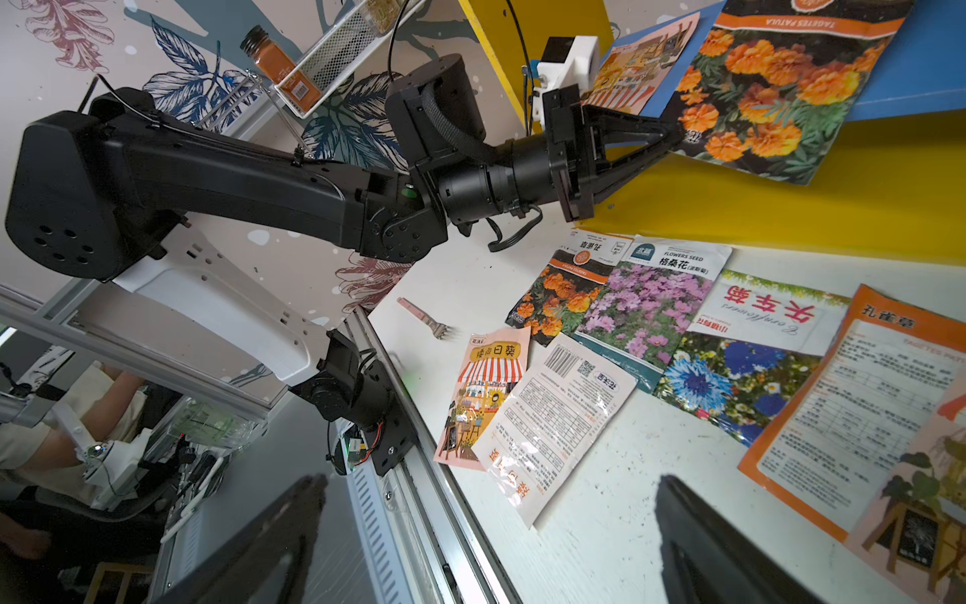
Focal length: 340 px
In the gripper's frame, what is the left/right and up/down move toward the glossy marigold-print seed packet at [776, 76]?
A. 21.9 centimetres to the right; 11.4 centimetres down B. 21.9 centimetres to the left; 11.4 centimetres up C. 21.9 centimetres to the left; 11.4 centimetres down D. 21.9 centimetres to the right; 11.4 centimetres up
D
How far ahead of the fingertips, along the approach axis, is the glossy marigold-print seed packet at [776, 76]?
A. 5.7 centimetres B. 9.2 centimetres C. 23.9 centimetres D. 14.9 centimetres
C
